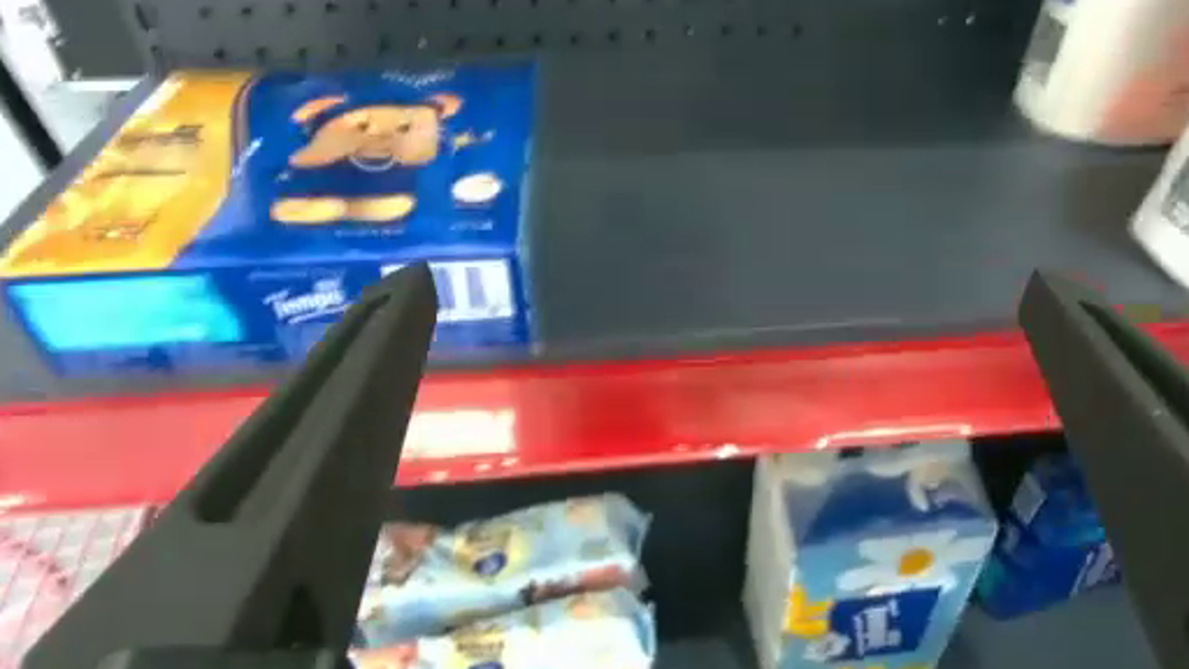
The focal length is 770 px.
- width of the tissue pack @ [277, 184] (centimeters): 16.0
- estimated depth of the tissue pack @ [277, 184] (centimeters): 27.1
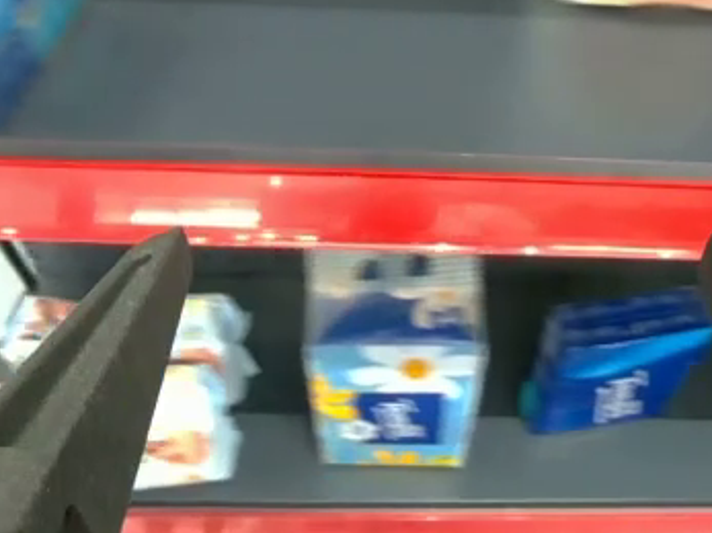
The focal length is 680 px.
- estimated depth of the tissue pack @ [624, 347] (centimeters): 60.0
